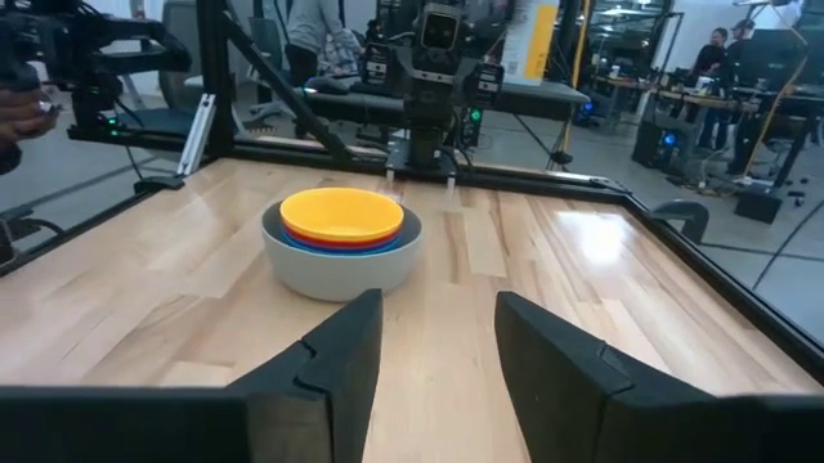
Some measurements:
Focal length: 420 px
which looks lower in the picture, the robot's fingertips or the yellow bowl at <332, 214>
the robot's fingertips

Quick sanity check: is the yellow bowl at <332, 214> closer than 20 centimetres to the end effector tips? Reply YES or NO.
NO

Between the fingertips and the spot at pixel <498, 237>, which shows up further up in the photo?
the spot at pixel <498, 237>

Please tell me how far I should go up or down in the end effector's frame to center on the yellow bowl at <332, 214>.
7.8 centimetres down

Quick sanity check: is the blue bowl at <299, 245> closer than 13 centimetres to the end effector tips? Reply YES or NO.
NO

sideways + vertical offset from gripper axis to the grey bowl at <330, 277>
7.8 centimetres left, 10.5 centimetres down

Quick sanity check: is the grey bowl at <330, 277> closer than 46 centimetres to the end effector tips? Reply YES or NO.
YES

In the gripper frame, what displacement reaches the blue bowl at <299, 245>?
10.6 centimetres left, 8.1 centimetres down, 24.2 centimetres forward

